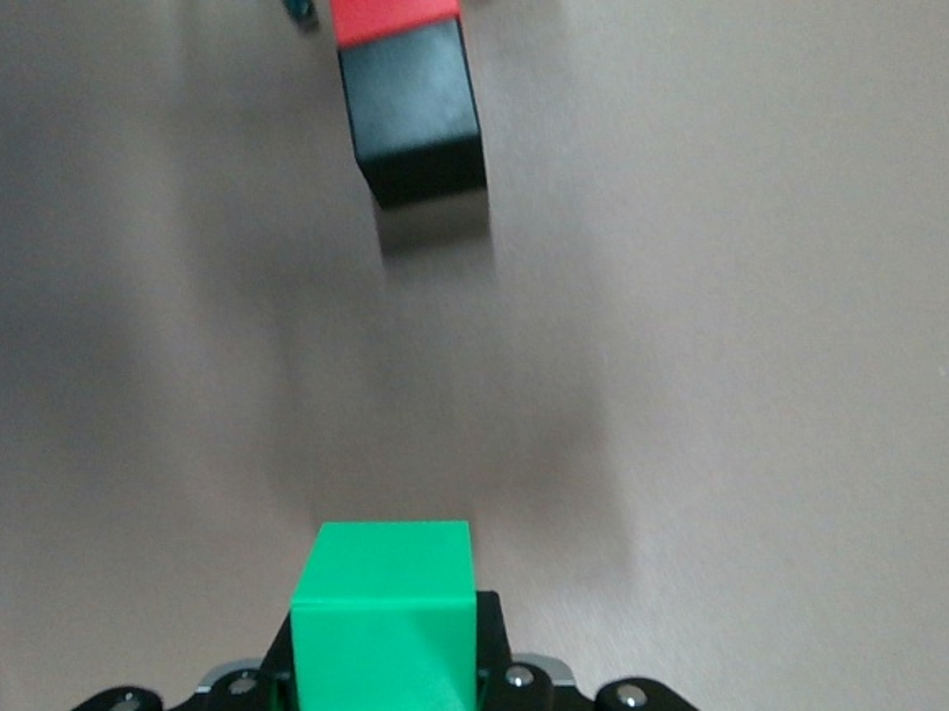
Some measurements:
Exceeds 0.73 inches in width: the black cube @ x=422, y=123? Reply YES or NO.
YES.
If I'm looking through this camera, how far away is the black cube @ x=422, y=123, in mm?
165
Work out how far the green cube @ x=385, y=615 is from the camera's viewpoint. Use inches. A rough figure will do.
5
